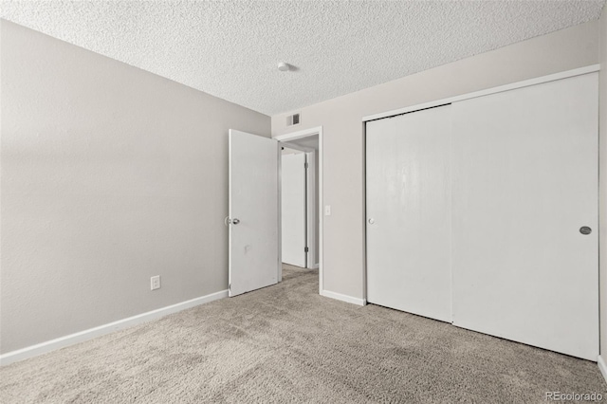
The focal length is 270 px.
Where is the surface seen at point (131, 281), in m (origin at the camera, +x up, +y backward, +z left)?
(-0.73, -2.47, 1.58)

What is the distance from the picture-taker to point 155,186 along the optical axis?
2645mm

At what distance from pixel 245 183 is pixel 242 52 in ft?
4.93

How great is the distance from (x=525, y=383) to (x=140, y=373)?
242cm

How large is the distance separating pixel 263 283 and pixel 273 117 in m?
2.31

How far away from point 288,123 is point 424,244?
2.27 meters

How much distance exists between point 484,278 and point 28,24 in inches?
156

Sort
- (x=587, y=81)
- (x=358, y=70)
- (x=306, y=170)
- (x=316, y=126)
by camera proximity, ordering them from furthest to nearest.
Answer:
(x=306, y=170), (x=316, y=126), (x=358, y=70), (x=587, y=81)

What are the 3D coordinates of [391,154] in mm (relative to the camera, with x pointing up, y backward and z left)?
(499, -2807, -914)

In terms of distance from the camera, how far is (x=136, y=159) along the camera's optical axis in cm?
251

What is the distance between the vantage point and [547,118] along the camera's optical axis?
1.99 m

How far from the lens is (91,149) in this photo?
2.25 m

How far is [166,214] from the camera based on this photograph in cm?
273

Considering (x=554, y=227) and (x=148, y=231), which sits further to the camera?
(x=148, y=231)

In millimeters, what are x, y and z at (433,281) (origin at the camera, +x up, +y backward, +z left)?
(-746, -2537, -1229)

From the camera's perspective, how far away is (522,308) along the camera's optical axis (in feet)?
6.86

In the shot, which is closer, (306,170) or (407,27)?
(407,27)

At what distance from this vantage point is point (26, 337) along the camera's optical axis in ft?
6.35

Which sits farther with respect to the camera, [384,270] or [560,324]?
[384,270]

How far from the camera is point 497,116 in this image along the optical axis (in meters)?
2.19

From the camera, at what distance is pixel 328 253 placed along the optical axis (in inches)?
126

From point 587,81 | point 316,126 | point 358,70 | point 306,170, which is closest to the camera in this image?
point 587,81

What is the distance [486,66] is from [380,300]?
2.38 m
